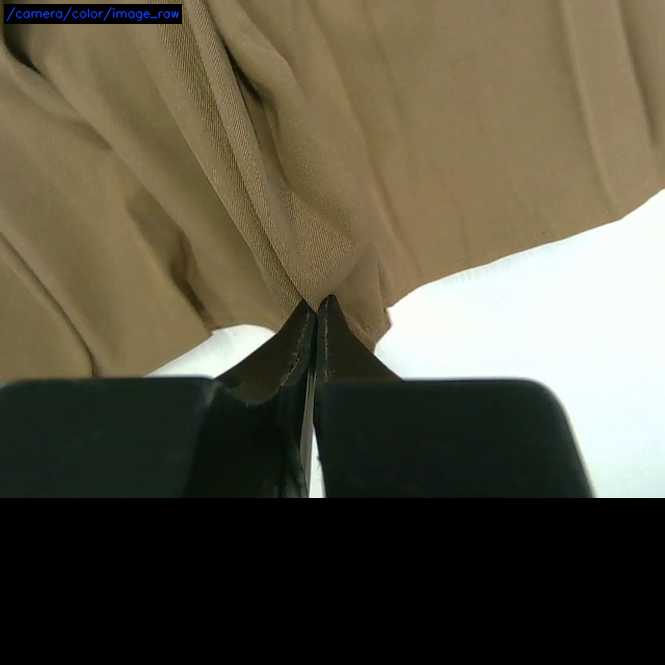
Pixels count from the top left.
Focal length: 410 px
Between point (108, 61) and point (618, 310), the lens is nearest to point (108, 61).
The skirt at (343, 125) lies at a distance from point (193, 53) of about 2.6 inches.
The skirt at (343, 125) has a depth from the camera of 7.1 inches.
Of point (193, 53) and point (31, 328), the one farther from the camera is point (31, 328).
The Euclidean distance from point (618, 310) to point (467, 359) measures 3.6 inches.
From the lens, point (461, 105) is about 7.3 inches away.
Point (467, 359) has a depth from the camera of 8.8 inches.
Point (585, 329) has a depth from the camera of 9.0 inches.
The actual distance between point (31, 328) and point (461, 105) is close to 9.1 inches.
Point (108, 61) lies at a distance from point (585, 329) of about 10.6 inches.
